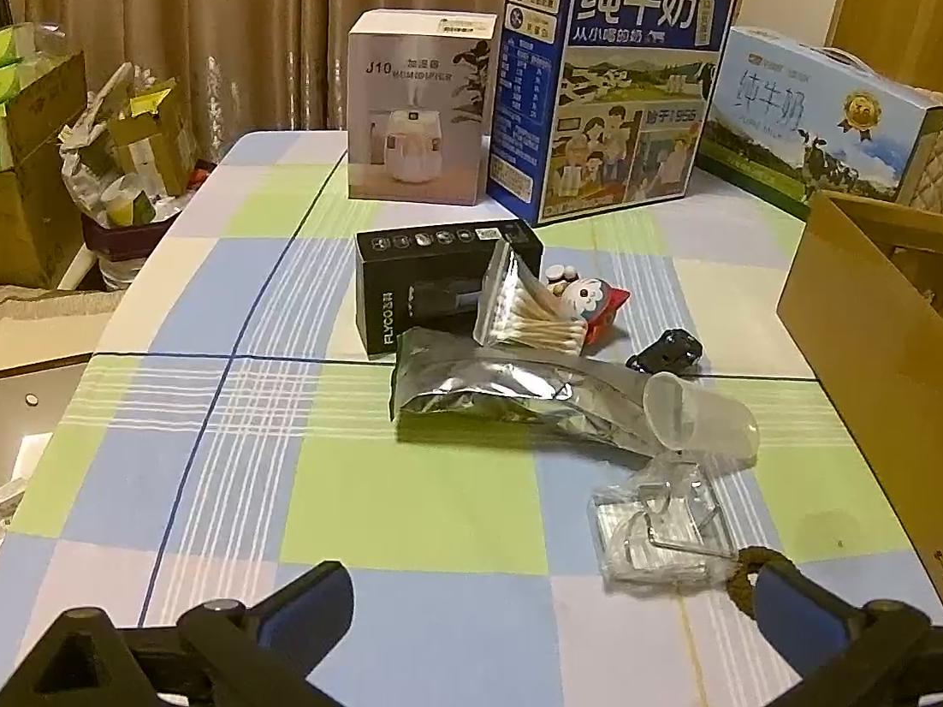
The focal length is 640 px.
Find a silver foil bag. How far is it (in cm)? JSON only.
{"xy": [574, 395], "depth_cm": 37.5}
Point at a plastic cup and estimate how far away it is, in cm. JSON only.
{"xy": [689, 418], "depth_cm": 39.7}
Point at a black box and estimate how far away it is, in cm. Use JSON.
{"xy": [418, 275], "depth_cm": 41.5}
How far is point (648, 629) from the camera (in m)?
0.319
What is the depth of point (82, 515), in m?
0.306
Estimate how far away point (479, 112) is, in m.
0.556
